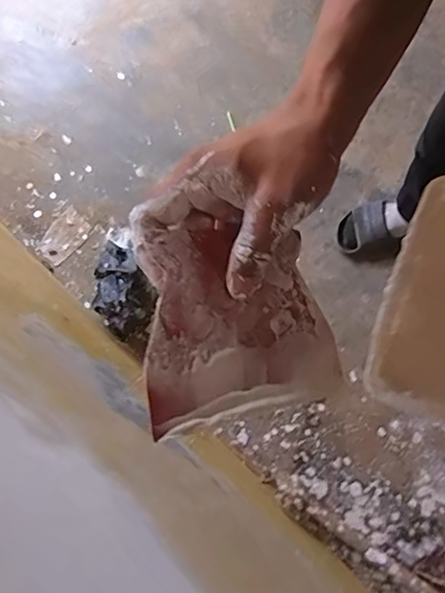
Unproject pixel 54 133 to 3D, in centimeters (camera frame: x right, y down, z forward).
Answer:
(-42.2, -42.2, 122.8)

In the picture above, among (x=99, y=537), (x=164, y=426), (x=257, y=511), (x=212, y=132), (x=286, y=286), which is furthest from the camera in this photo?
(x=212, y=132)

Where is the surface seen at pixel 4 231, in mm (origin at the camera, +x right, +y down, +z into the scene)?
(-513, -165, 1196)

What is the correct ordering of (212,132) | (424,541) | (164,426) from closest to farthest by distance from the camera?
(164,426) → (424,541) → (212,132)

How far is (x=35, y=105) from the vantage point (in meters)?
1.25

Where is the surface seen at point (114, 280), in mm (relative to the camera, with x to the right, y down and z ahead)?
(-233, -42, 1086)

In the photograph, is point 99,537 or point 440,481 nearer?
point 99,537

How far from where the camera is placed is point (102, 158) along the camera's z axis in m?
1.21

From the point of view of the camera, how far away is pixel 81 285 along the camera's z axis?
1163 millimetres

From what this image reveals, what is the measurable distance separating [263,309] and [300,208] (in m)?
0.07

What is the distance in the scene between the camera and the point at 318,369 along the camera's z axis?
29.9 centimetres

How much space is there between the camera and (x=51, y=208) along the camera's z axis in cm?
120.2

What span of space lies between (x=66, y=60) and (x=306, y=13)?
662mm

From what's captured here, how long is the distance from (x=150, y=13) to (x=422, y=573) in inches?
59.01

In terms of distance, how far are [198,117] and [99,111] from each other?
0.850 ft

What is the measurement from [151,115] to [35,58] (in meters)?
0.36

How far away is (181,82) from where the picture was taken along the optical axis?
1242 mm

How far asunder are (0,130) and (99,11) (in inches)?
16.99

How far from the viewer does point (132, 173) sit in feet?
3.92

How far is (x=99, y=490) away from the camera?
732mm

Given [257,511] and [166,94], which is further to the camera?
[166,94]

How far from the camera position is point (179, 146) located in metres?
1.21
